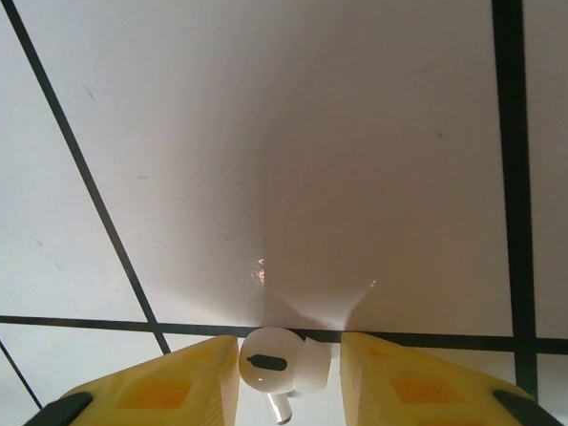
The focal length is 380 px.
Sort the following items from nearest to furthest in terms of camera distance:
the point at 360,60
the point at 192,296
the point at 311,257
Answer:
the point at 360,60, the point at 311,257, the point at 192,296

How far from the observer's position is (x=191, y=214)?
94mm

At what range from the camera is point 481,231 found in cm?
7.0

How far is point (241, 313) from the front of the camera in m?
0.102

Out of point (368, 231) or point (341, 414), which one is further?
point (341, 414)

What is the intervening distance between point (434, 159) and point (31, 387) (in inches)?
7.95

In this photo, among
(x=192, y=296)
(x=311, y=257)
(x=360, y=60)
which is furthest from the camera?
(x=192, y=296)

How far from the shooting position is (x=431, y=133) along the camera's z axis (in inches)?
2.60

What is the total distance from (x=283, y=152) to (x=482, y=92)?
0.037m

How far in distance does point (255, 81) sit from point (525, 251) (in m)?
0.060

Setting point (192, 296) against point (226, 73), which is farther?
point (192, 296)

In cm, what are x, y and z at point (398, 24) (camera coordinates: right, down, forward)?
(1.9, -3.1, 6.1)

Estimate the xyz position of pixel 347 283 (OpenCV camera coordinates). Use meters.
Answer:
(0.014, 0.016, 0.085)

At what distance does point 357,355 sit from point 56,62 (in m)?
0.096

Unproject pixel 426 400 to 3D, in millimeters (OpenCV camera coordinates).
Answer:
(27, 35, 71)

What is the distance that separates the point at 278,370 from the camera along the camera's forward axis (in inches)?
3.58

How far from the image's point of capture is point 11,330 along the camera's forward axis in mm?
157

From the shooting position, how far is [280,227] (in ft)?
0.282

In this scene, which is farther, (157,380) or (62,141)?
(62,141)

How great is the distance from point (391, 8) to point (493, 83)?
2.0cm

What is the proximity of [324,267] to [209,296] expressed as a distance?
0.036 meters

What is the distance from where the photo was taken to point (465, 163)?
66 millimetres

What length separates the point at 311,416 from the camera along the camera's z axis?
110 millimetres
